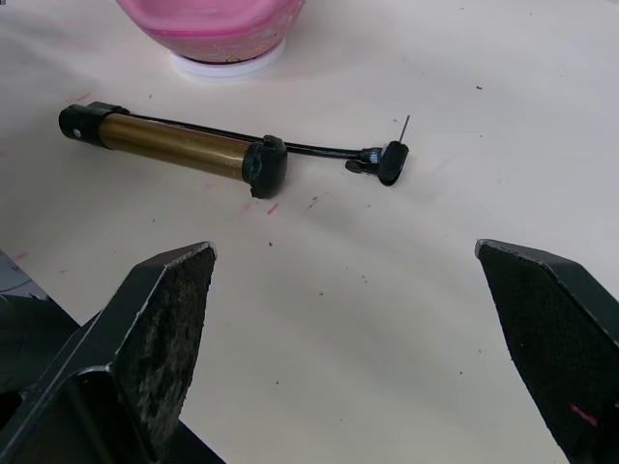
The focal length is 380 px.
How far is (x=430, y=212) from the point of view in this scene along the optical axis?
0.862 ft

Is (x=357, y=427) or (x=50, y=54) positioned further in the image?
(x=50, y=54)

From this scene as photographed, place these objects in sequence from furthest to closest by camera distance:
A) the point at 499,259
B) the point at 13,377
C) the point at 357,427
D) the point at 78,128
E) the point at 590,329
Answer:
the point at 13,377 > the point at 78,128 > the point at 357,427 > the point at 499,259 > the point at 590,329

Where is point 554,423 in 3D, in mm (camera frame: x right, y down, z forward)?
(47, 38, 71)

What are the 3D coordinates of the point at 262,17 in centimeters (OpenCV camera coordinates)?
(-3.8, -16.8, 30.0)

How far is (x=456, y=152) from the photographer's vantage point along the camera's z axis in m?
0.293

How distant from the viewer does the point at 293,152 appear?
0.300 meters

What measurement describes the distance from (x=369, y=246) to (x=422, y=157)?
91 mm

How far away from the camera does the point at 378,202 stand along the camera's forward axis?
0.270 m

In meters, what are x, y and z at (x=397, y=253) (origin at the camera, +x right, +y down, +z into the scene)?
(0.057, 0.017, 0.245)

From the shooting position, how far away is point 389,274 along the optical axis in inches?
9.32

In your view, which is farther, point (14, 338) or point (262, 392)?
point (14, 338)

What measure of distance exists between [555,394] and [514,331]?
1.6 centimetres

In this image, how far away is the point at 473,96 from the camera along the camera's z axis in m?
0.331

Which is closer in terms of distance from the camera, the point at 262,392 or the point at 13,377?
the point at 262,392

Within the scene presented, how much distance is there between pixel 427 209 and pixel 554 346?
0.200m

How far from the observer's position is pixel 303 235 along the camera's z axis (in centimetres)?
25.7

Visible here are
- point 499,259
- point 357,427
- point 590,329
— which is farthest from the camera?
point 357,427

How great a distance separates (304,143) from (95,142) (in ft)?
0.547

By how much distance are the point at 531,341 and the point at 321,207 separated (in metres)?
0.199

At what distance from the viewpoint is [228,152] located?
0.264 metres

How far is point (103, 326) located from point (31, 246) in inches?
9.93

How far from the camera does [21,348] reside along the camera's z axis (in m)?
0.387
